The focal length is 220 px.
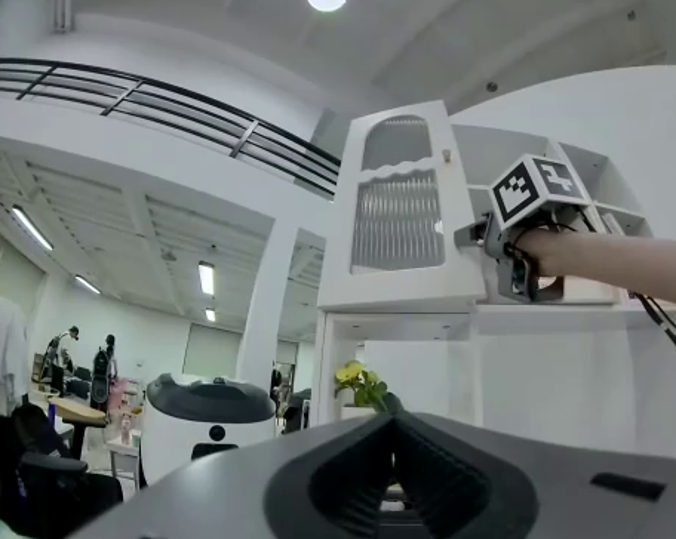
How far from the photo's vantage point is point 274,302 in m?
1.740

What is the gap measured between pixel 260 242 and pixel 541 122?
2.925 meters

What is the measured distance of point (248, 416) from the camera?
2.263ft

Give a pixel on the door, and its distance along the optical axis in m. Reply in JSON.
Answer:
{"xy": [396, 208], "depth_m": 0.465}

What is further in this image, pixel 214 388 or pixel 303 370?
pixel 303 370

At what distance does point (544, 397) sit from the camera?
57.1 cm

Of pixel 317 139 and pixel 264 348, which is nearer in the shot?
pixel 264 348

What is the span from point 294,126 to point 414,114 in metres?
2.889

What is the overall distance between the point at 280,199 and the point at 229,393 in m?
1.728

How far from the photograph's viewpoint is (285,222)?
2021mm

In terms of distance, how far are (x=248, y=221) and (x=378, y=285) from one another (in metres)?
1.985

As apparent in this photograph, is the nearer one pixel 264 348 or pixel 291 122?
pixel 264 348

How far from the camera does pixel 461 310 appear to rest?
0.356m

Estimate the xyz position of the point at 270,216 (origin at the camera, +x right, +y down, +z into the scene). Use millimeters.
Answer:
(-581, -454, 1974)

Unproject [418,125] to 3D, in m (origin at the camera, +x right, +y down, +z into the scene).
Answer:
(0.200, -0.405, 0.551)

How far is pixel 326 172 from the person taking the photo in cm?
284.1

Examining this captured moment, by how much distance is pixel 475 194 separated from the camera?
49.5 centimetres

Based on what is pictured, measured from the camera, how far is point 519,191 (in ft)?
0.598
